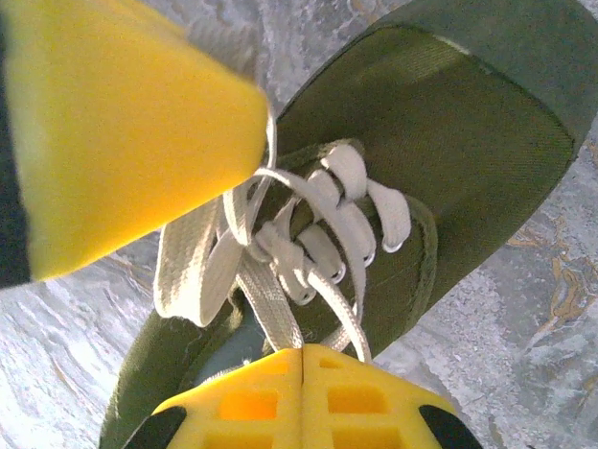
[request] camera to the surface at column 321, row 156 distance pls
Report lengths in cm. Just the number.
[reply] 15
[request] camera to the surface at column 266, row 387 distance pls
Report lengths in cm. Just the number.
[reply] 7
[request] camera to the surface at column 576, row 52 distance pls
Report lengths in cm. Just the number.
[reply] 13
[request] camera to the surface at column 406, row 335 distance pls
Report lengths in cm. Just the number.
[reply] 18
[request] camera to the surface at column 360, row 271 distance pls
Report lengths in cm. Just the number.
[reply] 12
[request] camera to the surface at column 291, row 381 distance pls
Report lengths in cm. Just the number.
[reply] 7
